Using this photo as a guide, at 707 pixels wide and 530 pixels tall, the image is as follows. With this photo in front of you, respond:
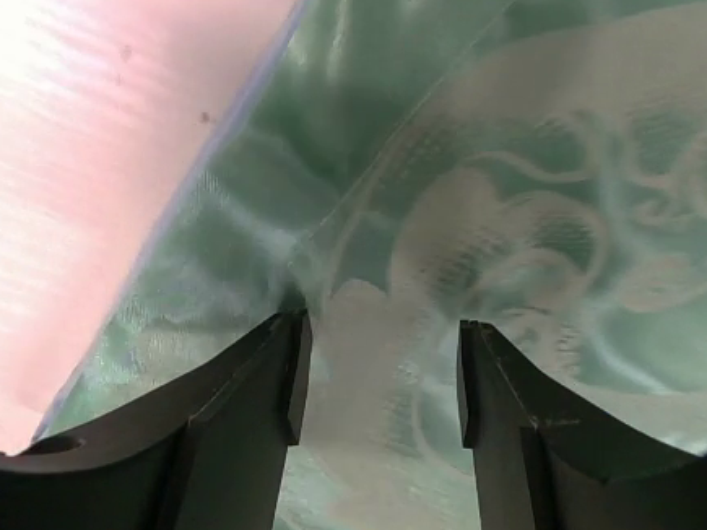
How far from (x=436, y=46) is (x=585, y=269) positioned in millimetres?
63

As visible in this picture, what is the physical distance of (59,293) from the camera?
148 millimetres

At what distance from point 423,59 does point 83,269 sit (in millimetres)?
86

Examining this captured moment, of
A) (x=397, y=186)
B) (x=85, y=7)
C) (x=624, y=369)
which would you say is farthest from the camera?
(x=624, y=369)

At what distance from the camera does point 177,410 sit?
0.09 metres

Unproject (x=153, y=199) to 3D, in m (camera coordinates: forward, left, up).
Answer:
(0.132, 0.040, 0.013)

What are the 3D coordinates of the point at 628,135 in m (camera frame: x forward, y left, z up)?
(0.122, -0.054, 0.025)

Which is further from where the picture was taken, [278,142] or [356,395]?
[356,395]

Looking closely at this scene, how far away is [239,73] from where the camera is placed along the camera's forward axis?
0.12 metres

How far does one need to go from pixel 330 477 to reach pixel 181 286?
0.254 feet

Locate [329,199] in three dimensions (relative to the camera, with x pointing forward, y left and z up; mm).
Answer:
(132, 5, 13)

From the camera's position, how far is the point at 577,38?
0.11 metres

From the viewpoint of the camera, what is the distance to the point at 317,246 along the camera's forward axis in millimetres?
139

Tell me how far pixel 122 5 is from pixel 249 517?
3.49 inches

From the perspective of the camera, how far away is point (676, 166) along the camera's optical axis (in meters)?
0.13

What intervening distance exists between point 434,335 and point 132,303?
7.1 cm

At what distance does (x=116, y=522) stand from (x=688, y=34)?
0.12 meters

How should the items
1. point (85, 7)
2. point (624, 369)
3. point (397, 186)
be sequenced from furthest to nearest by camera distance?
point (624, 369)
point (397, 186)
point (85, 7)

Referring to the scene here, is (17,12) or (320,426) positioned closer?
(17,12)

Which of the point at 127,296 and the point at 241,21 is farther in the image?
the point at 127,296

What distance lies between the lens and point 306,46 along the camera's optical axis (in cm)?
11.2

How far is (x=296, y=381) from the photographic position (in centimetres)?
14.4

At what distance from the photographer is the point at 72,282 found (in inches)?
5.74
